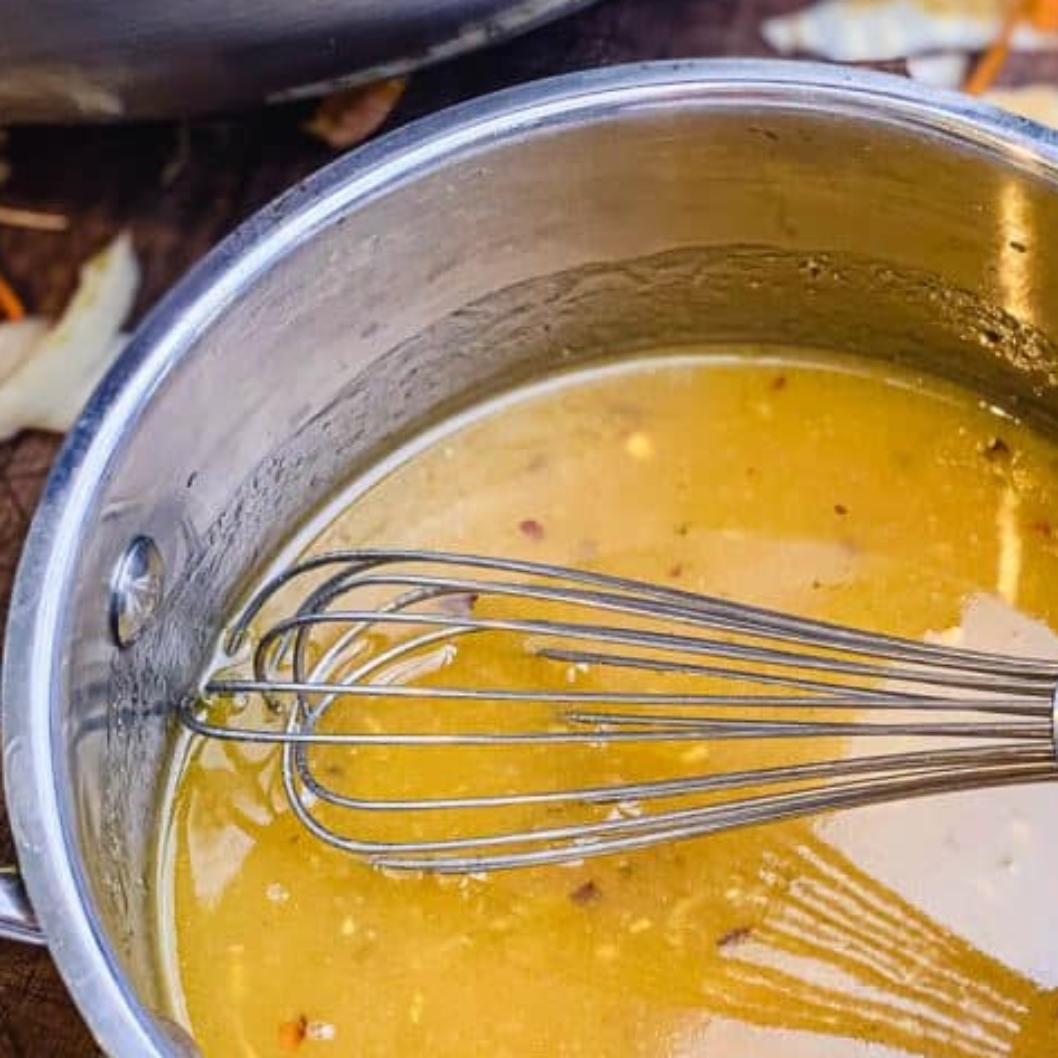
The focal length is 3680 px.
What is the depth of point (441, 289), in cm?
46.9
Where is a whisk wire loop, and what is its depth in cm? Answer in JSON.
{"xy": [593, 707], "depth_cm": 45.0}
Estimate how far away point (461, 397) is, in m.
0.488
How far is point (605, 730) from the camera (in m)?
0.454
